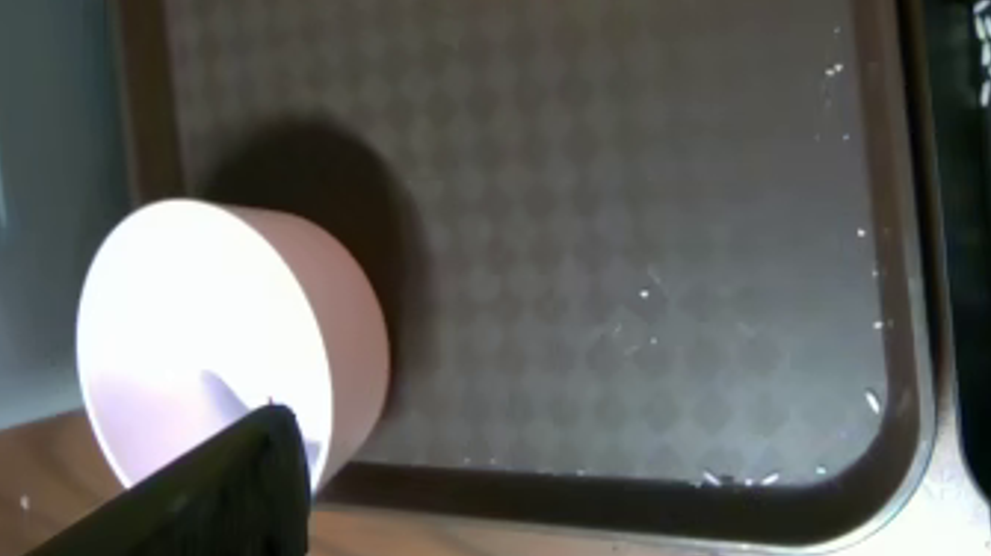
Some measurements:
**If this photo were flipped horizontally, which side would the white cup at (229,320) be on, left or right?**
right

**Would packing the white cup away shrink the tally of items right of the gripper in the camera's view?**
no

